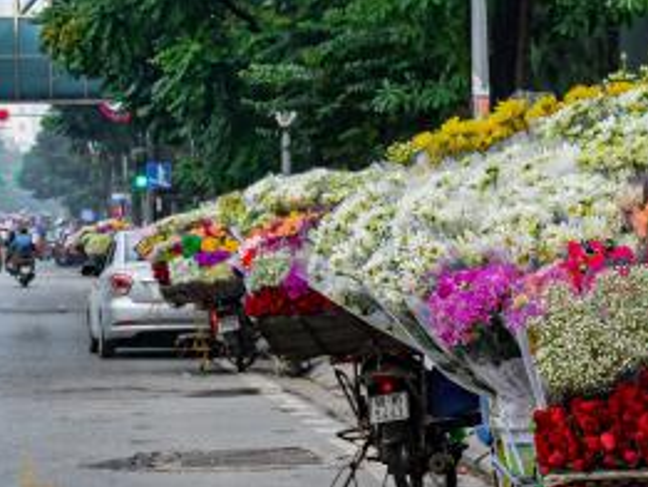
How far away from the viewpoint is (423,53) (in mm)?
24951

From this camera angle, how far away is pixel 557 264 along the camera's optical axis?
5646 mm

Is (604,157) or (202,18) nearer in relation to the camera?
(604,157)

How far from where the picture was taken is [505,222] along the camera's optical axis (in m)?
6.04

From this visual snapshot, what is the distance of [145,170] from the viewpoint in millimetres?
65720

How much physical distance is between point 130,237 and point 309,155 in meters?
2.75

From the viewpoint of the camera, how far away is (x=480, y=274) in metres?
5.93

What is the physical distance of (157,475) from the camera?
15.7 m

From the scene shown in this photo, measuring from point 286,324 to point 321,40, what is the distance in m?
15.4

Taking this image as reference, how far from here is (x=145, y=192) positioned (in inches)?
2934

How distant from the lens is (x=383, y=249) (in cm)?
704

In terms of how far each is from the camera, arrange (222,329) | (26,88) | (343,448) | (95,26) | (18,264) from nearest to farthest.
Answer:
(343,448)
(222,329)
(95,26)
(18,264)
(26,88)

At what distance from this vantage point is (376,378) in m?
13.2

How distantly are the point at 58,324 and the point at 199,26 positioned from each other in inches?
371

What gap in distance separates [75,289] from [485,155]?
55.8 m

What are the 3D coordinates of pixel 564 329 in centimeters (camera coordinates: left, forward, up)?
(-53, 530, -19)

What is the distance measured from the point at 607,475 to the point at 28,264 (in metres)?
60.2

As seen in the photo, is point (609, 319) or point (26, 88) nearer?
point (609, 319)

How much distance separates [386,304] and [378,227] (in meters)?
1.44

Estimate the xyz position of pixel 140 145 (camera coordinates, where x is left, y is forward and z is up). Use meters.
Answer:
(5.74, 75.99, 3.07)

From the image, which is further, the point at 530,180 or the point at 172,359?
the point at 172,359

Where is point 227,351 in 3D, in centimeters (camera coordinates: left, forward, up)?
(111, 2799, -124)

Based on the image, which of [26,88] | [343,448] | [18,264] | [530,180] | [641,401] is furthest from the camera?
[26,88]
